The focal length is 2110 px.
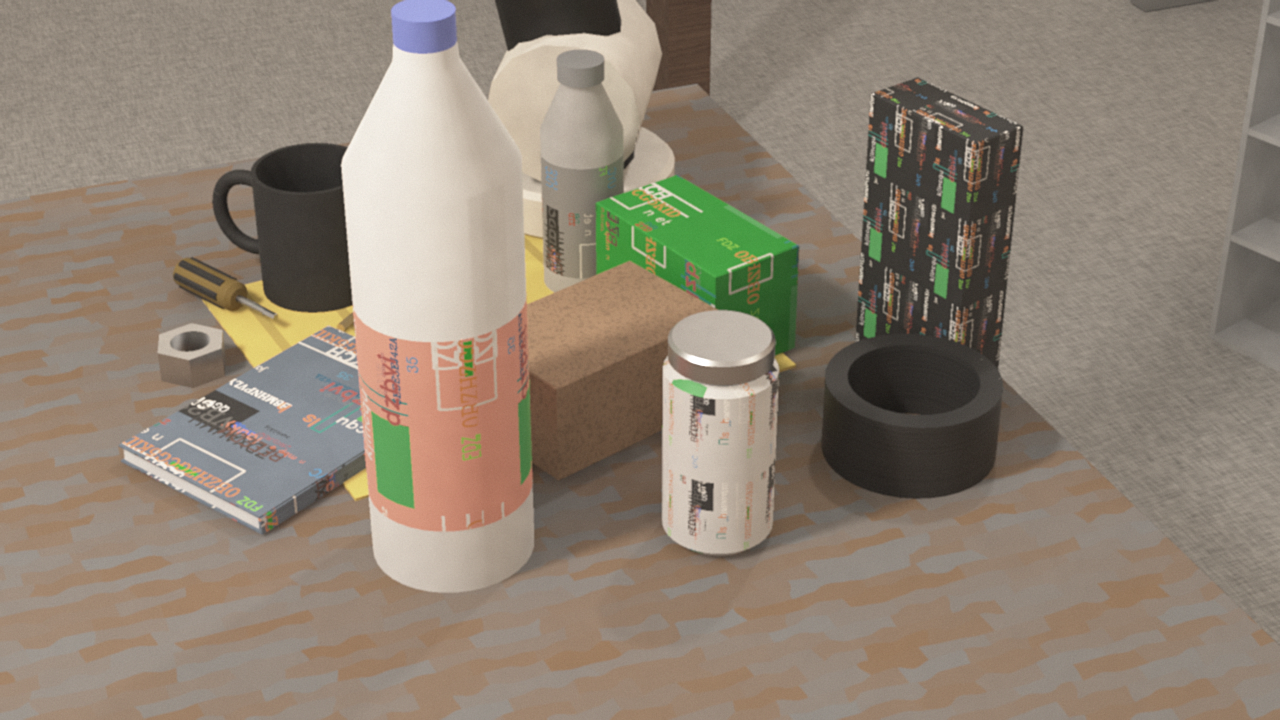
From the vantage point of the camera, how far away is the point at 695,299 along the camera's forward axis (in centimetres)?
125.4

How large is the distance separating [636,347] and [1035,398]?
1271mm

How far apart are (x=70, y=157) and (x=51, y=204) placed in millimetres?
1481

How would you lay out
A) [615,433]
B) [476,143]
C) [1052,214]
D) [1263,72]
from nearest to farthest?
1. [476,143]
2. [615,433]
3. [1263,72]
4. [1052,214]

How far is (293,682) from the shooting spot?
1.056 meters

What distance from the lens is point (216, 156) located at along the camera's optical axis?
2.925m

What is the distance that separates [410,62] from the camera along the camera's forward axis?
99.1 cm

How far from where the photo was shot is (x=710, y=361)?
3.542 ft

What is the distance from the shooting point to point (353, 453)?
120.6 cm

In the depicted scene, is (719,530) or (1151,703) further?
(719,530)

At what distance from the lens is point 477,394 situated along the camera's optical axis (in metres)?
1.059

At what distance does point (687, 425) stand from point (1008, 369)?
1.406 meters

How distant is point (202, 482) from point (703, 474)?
0.941ft

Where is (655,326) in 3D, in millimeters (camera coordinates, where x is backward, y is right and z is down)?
(-1227, 9, -19)

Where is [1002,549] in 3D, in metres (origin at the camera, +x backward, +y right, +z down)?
(-1.151, 0.198, 0.103)

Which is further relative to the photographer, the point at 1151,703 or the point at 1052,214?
the point at 1052,214

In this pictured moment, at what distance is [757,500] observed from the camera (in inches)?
44.43
